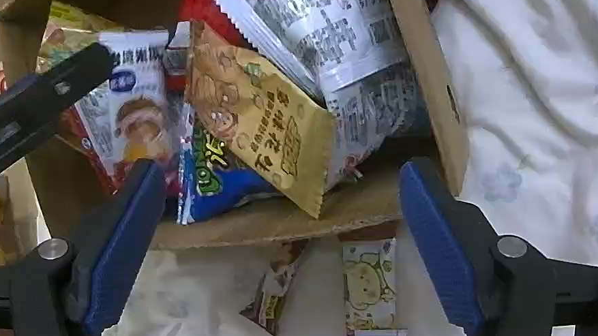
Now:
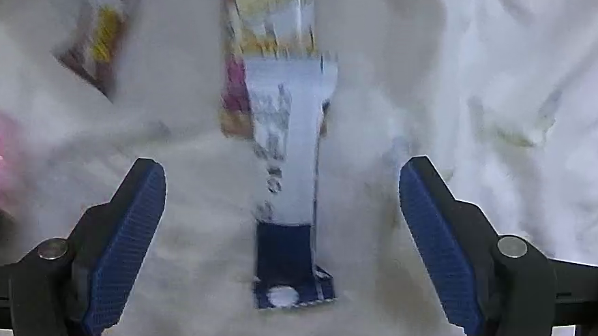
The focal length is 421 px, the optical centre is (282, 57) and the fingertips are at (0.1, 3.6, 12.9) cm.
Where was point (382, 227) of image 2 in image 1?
out of view
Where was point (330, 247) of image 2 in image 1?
out of view
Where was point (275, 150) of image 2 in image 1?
out of view
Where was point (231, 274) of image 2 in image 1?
out of view
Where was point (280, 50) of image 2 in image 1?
[374, 326]
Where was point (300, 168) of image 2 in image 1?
out of view
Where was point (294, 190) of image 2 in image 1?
out of view
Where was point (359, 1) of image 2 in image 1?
[422, 295]
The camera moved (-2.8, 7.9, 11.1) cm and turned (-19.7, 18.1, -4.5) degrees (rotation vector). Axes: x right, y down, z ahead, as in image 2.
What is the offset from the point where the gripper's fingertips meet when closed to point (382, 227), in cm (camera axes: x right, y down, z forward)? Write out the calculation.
In image 1: out of view, so can't triangulate
Depth by eye ≈ 13.2 cm
Right of the camera ≈ 3.4 cm
Down from the camera ≈ 5.8 cm
From the fingertips = (right, down, depth) − fingertips = (3.4, 5.8, 13.2) − (0.1, 3.6, 12.9) = (3.3, 2.2, 0.3) cm
Between the fingers? no
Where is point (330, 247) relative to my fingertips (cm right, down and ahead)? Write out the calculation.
In image 1: out of view, so can't triangulate
Depth by eye ≈ 13.7 cm
Right of the camera ≈ 1.7 cm
Down from the camera ≈ 6.7 cm
From the fingertips = (right, down, depth) − fingertips = (1.7, 6.7, 13.7) − (0.1, 3.6, 12.9) = (1.6, 3.1, 0.8) cm
Between the fingers? no
